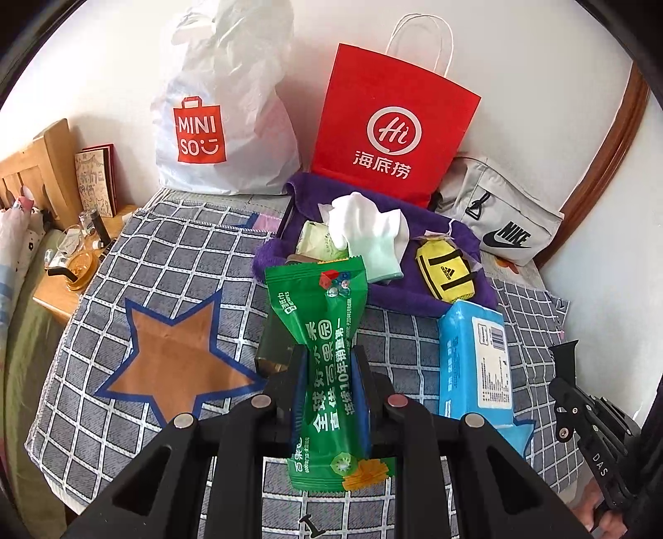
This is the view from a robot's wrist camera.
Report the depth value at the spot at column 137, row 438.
16.7 cm.

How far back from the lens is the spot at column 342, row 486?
8.2 cm.

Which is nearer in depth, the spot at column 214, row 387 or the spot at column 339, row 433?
The spot at column 339, row 433.

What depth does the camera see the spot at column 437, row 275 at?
36.4 cm.

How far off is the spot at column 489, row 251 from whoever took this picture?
46.9 cm.

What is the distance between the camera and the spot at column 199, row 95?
21.7 cm.

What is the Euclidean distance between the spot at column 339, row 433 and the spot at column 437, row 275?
32.7 cm.

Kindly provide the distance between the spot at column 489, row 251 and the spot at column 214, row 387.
55.6 cm.

